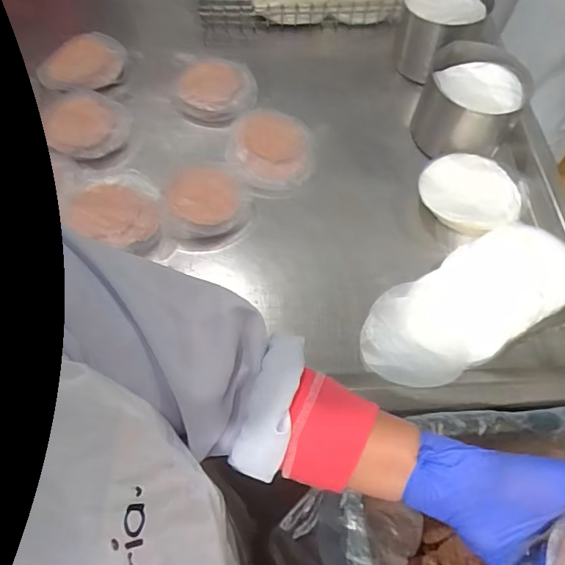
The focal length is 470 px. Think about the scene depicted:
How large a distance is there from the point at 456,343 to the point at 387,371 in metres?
0.088

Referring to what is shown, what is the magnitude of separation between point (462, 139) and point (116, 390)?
59.3 cm

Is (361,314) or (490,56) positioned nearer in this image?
(361,314)

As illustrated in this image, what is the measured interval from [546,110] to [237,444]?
3.565 ft

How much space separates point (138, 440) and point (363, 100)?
2.186ft

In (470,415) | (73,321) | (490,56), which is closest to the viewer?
(73,321)

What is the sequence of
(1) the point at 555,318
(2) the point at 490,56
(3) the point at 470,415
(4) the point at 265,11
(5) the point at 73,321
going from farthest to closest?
(4) the point at 265,11 → (2) the point at 490,56 → (1) the point at 555,318 → (3) the point at 470,415 → (5) the point at 73,321

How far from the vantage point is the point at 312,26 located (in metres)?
0.863

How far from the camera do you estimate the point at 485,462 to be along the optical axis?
307mm

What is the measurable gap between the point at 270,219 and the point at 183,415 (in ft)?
1.287

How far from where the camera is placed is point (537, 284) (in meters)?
0.561

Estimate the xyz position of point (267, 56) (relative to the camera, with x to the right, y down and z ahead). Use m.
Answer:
(-0.027, -0.404, 0.831)

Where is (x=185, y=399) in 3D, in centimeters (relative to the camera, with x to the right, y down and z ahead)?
(-6.4, 7.7, 30.7)

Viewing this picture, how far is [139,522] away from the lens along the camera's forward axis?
0.816 ft

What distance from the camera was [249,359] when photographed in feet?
1.184

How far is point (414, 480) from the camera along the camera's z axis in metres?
0.321

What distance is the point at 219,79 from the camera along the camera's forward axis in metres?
0.715

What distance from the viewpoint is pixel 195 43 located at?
2.769 feet

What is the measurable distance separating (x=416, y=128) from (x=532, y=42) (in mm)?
515

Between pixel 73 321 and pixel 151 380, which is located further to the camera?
pixel 151 380

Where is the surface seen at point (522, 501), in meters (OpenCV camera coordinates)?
(0.152, 0.139, 0.294)

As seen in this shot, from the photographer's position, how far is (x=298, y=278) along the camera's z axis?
609mm
